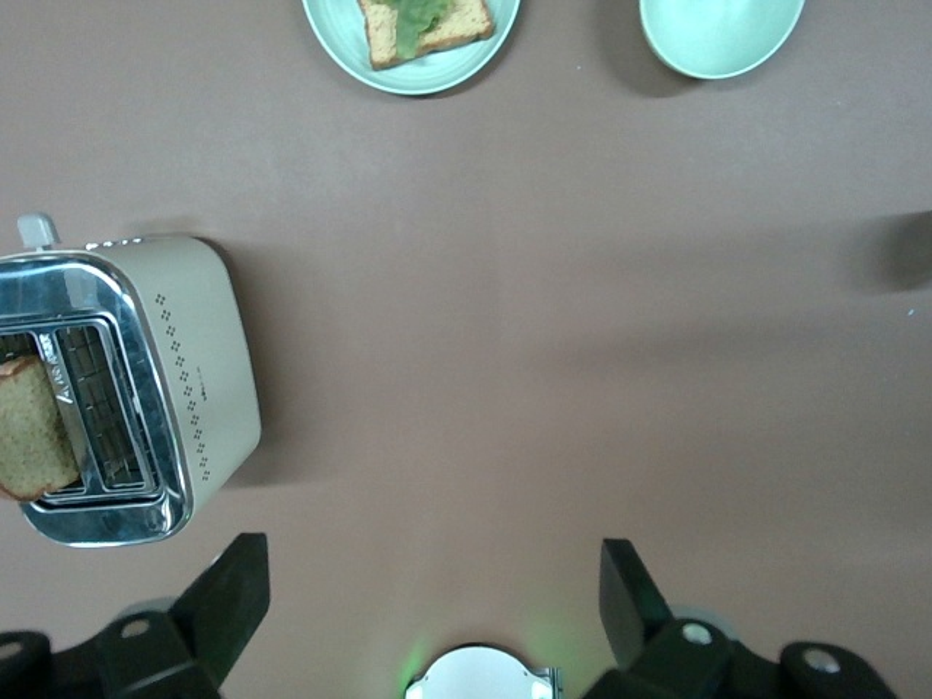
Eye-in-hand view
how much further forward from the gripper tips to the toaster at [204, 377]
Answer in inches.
13
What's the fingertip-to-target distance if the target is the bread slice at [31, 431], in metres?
0.43
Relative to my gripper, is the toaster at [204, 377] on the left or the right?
left
